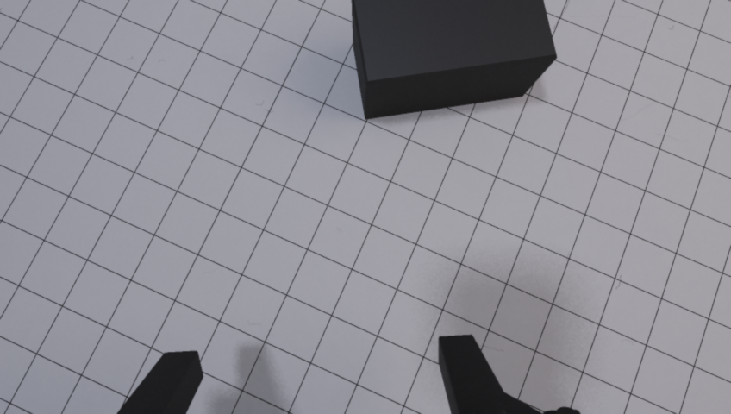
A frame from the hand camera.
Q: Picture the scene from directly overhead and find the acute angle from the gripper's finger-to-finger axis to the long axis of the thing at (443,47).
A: 5°
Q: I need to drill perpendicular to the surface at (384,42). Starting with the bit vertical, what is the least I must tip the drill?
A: 0°
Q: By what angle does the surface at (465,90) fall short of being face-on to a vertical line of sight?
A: 90°
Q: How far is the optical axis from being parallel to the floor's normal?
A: 9°
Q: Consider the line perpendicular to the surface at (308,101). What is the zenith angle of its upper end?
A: 0°
